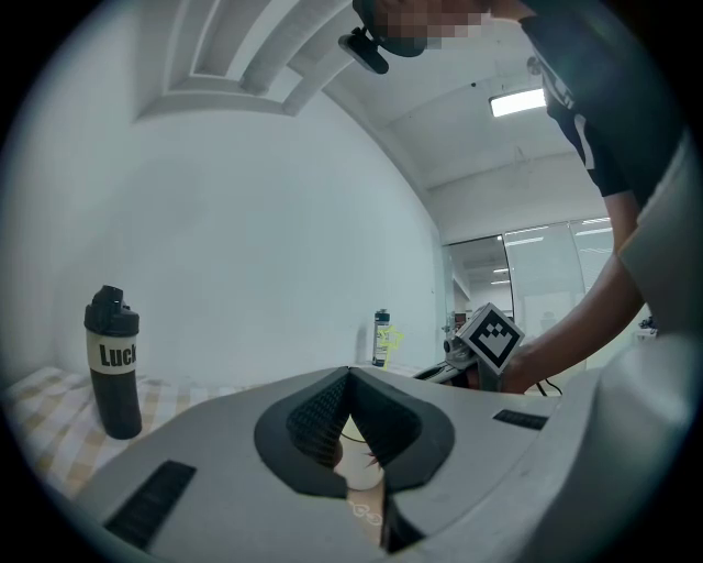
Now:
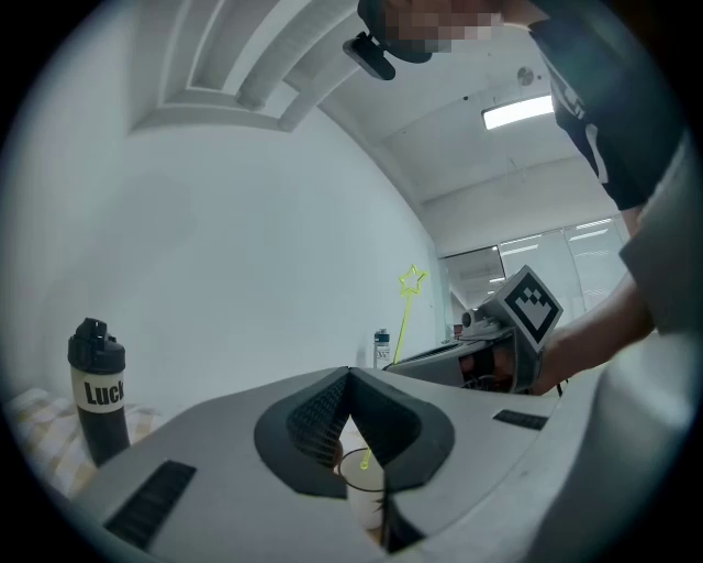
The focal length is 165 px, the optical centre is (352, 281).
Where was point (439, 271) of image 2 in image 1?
[443, 258]
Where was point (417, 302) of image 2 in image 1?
[419, 288]
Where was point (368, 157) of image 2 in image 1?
[373, 142]
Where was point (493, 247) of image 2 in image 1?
[498, 237]
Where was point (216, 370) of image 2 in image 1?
[224, 342]
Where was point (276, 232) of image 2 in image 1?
[281, 213]
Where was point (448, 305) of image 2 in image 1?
[450, 293]
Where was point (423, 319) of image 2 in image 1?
[424, 304]
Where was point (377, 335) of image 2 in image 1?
[377, 315]
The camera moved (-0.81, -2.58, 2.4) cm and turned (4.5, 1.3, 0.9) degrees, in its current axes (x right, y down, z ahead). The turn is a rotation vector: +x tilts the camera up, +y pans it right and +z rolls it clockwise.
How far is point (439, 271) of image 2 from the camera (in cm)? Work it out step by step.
In image 1: (443, 258)
Lens distortion: small
With the camera's turn undone = (443, 258) rotated by (-4.5, -1.3, -0.9) degrees = (437, 270)
Parallax in x = 437 - 439 = -2 px, too small to triangulate
Depth by eye: about 227.3 cm
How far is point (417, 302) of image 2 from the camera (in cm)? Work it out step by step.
In image 1: (419, 288)
Lens distortion: small
With the camera's turn undone = (419, 288) rotated by (-4.5, -1.3, -0.9) degrees = (415, 300)
Parallax in x = 415 - 417 = -2 px, too small to triangulate
Depth by eye: about 137.1 cm
